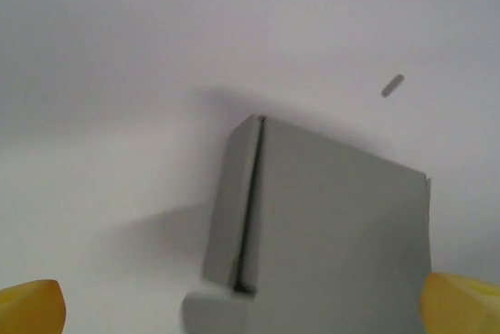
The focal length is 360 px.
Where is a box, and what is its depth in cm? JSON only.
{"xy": [332, 246], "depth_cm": 20.0}
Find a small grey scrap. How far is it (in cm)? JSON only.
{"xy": [392, 85], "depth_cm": 34.4}
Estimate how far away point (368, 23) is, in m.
0.344
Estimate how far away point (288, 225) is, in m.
0.192
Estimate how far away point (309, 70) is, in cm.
30.0
